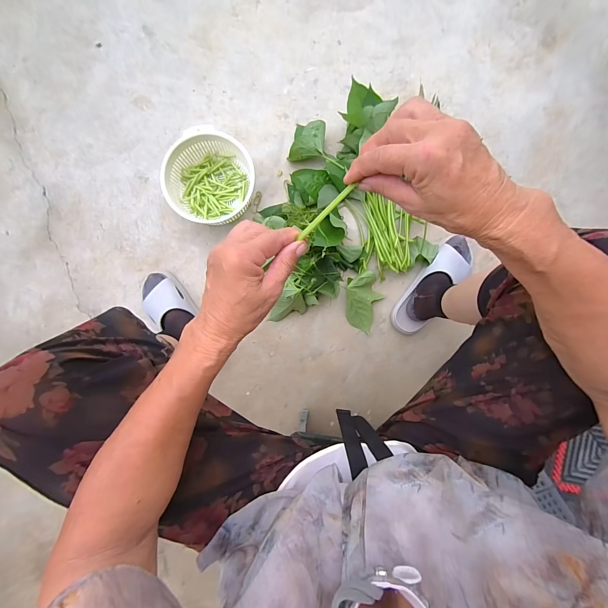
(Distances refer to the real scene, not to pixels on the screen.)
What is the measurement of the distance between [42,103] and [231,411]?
3.138ft

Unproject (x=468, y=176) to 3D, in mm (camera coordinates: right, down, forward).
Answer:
(120, -94, 209)

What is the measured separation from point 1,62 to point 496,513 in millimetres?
1362

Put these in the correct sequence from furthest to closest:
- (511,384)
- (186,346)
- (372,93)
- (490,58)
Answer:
(490,58) → (372,93) → (511,384) → (186,346)

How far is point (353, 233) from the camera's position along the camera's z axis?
2.382 feet

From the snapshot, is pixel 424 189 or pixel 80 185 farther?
pixel 80 185

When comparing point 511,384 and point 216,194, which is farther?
point 216,194

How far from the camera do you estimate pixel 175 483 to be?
0.276 m

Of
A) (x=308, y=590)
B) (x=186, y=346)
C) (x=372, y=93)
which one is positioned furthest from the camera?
(x=372, y=93)

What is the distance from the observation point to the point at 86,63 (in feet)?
2.441

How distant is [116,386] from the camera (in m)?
0.310

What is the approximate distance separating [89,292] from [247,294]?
70.7 cm

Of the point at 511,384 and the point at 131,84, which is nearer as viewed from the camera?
the point at 511,384

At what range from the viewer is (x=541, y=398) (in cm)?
30.7

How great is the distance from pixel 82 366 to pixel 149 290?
0.451 m

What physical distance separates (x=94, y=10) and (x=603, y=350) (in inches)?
49.26

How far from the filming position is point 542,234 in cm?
21.6

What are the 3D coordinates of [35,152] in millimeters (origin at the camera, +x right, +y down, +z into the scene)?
(-709, -398, 752)

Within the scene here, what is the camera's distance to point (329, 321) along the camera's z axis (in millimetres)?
728

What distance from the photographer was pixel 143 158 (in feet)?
2.419

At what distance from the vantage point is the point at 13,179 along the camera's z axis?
73.8cm

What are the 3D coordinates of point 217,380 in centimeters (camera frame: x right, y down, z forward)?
(-22.2, 19.7, 73.0)

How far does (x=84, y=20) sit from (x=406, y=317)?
1142 millimetres
